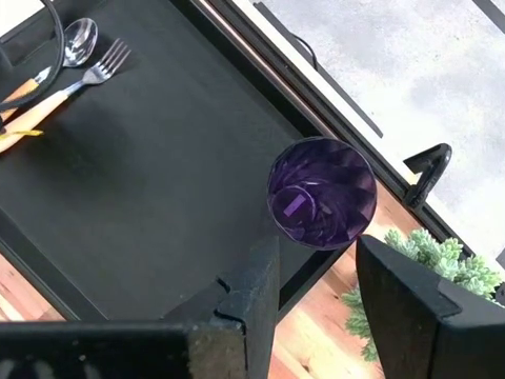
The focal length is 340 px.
end effector to the fork near 20,127 axial (cm) = 30
jaw tip to the plant near 468,273 distance (cm) = 27
end effector lateral offset to the fork near 20,127 (cm) = left by 33
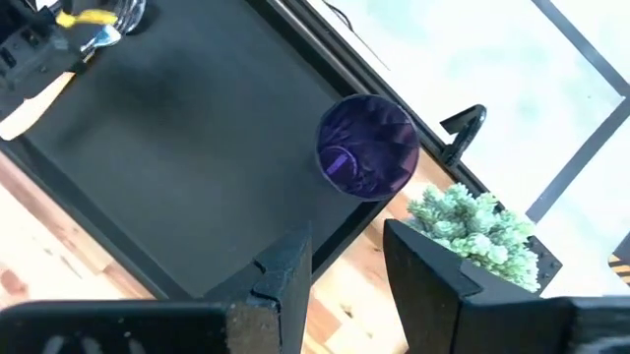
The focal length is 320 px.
end effector to the plant near 484,234 axial (cm) = 18
end effector lateral offset to the plant near 484,234 (cm) = right by 15
